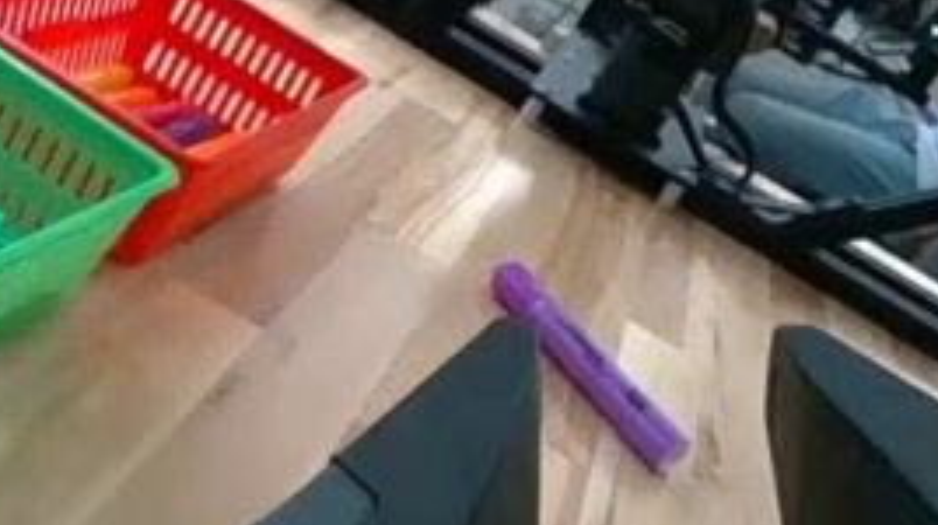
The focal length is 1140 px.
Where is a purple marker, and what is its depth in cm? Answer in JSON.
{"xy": [645, 425], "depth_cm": 46.9}
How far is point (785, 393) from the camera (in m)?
0.099
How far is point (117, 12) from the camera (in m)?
0.483
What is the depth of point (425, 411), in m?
0.083
